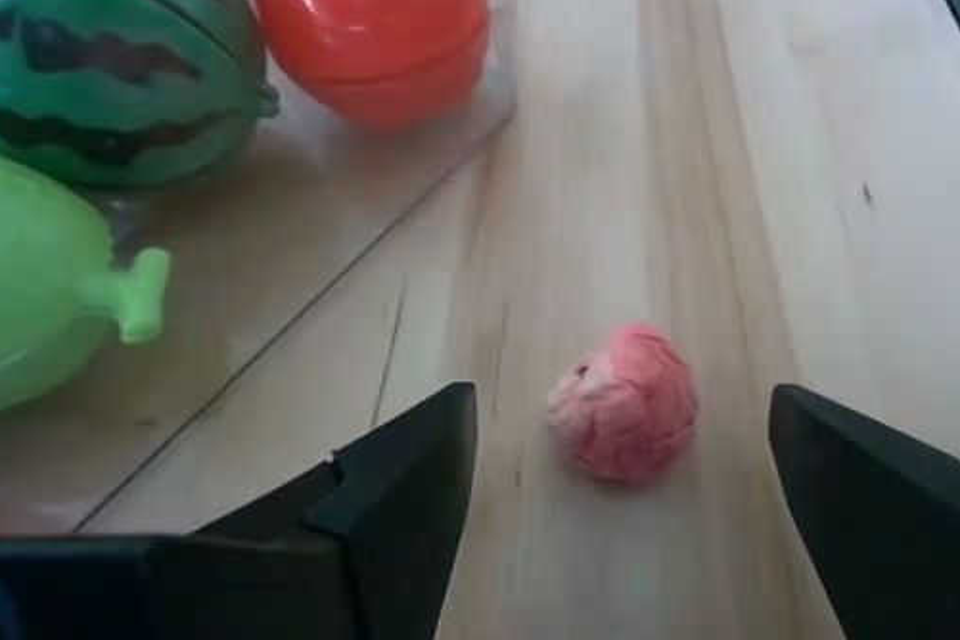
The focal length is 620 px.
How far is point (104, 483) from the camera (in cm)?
11.9
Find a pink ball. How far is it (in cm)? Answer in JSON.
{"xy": [621, 403], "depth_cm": 11.0}
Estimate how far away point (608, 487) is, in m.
0.12
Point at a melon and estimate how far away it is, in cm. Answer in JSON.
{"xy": [114, 66], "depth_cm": 11.0}
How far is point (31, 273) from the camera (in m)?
0.09
